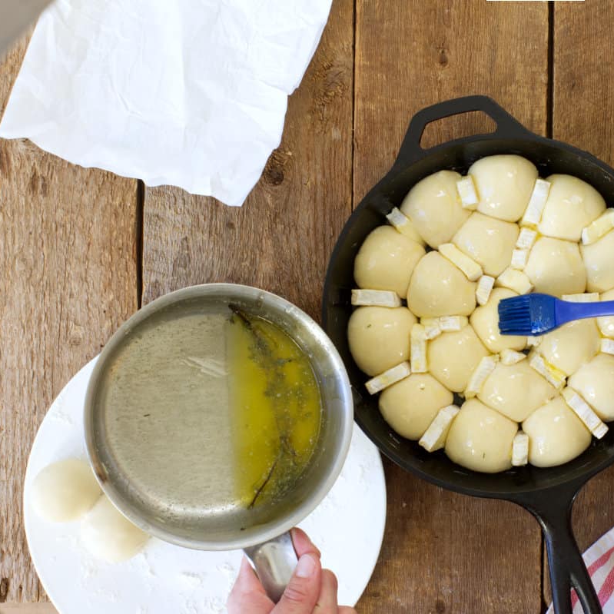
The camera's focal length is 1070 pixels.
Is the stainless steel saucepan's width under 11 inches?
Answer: yep
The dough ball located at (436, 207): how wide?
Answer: 2.5 inches
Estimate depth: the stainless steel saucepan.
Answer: 32.3 inches
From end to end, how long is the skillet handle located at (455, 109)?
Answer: 3.7 inches
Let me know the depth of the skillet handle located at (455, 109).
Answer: 34.9 inches
